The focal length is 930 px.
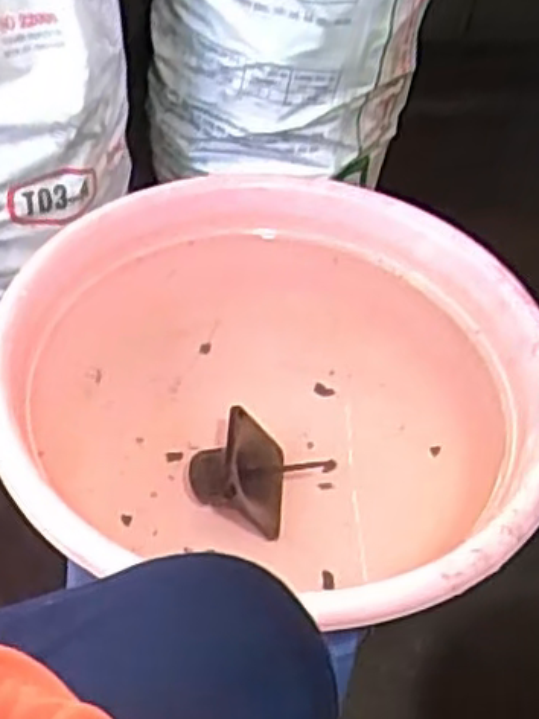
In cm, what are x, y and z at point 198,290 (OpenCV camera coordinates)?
(-6.3, -6.0, 83.9)

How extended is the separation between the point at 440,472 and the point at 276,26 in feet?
2.51

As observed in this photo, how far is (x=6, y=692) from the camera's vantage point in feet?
1.03

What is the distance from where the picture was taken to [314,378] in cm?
82.9

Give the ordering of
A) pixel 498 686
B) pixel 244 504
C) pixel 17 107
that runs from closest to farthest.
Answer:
1. pixel 244 504
2. pixel 498 686
3. pixel 17 107

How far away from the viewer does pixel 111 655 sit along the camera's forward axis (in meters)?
0.41

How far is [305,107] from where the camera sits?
139.0cm

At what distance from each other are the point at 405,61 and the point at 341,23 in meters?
0.19

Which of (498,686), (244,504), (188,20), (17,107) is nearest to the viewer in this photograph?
(244,504)

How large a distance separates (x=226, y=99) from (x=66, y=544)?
0.94 meters

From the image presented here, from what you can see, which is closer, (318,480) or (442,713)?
(318,480)

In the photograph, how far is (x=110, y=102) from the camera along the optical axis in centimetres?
128.0

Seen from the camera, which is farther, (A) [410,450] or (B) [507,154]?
(B) [507,154]

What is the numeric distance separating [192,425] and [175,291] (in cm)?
12.8

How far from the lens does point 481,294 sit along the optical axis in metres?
0.81

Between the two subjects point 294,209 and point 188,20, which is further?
point 188,20

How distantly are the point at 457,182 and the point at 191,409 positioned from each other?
1.24 metres

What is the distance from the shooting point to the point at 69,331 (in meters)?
0.76

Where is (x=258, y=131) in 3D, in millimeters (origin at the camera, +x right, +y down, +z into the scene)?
(-19, -327, 1420)

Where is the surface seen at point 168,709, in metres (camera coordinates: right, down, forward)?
(-0.045, 0.157, 0.404)

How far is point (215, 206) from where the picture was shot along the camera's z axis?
33.25 inches

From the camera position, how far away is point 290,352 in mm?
838

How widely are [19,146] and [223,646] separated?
912mm
